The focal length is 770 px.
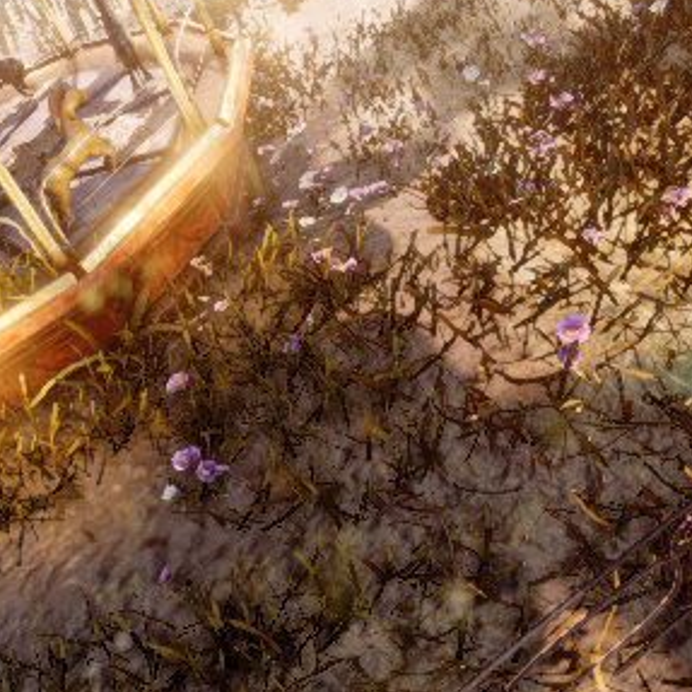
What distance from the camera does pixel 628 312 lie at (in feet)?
14.9

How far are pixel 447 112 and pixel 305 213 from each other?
2194 millimetres

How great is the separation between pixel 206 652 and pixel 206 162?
168 inches

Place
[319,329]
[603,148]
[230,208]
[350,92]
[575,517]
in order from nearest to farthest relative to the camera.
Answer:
[575,517]
[319,329]
[603,148]
[230,208]
[350,92]

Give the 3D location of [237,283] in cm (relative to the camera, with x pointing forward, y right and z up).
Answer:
(716, -104, 55)

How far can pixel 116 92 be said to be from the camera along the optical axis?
9.41 m

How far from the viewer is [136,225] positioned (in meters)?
6.18

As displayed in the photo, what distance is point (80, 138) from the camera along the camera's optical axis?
258 inches

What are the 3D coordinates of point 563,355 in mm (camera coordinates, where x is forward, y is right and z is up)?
(4494, 1170, -81)

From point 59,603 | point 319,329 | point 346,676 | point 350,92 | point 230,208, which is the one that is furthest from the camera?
point 350,92

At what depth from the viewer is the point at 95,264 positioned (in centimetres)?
589

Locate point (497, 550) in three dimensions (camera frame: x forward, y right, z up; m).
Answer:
(4.09, 0.77, -1.09)

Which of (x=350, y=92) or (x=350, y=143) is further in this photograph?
(x=350, y=92)

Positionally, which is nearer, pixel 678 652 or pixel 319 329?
pixel 678 652

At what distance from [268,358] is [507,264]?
179cm

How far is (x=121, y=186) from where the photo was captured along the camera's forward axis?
23.3 ft

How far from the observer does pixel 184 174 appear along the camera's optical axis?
6588mm

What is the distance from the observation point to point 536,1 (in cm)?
1029

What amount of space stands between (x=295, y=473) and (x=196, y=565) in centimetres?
86

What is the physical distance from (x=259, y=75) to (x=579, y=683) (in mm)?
10240

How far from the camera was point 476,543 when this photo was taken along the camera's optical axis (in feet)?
13.6

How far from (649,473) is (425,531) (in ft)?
4.09

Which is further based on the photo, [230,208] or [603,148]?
[230,208]
